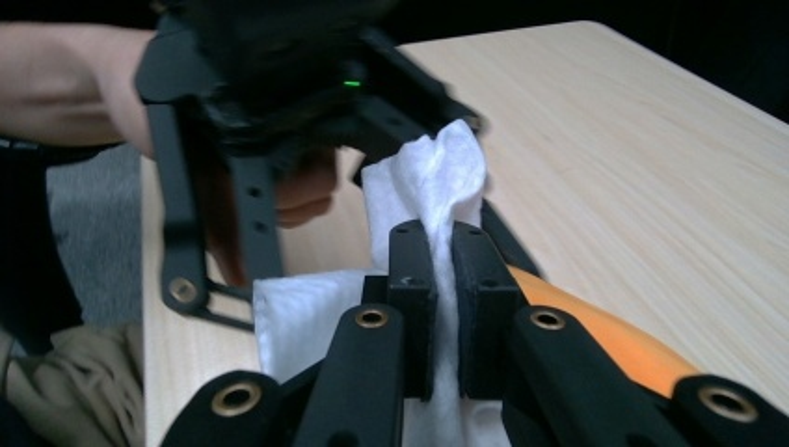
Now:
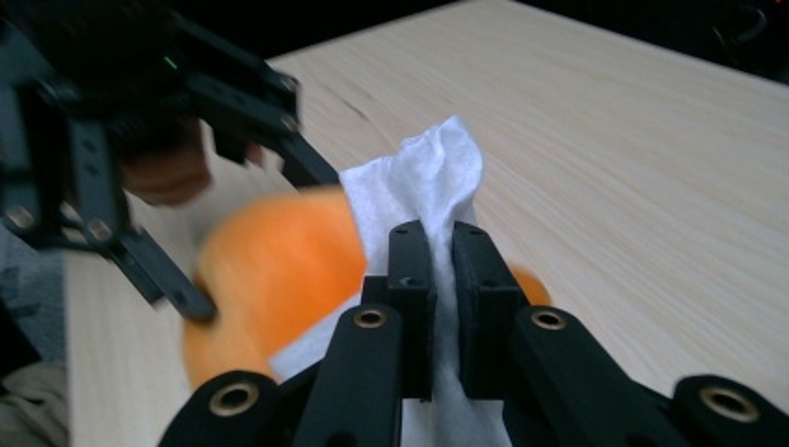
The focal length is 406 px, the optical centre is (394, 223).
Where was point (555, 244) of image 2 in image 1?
[666, 338]
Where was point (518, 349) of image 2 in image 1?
on the gripper
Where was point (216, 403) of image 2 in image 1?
on the gripper
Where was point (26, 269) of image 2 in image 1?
[59, 195]
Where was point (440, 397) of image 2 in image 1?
moved
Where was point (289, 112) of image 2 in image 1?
moved
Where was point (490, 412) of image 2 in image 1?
moved
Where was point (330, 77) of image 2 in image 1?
hidden
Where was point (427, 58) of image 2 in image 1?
[526, 83]
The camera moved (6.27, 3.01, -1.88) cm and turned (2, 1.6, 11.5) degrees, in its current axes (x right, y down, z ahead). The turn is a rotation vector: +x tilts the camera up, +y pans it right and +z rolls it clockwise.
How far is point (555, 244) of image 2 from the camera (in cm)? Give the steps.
In image 1: (666, 338)
Lens distortion: small
Without the rotation = (666, 338) rotated by (-2, -1.6, -11.5) degrees = (671, 296)
Disparity in x = 671 - 555 = 116 px
Pixels from centre = 671 - 394 = 277 px
Depth = (focal length * move right - pixels from centre * move ahead) / disparity = (406 * 6.27 - 277 * (-1.88)) / 116 = (2545.62 - (-520.76)) / 116 = 3066.38 / 116 = 26.4 cm
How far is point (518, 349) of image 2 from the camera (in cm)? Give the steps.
In image 1: it moves with the camera, so can't triangulate
Estimated depth ≈ 6.6 cm
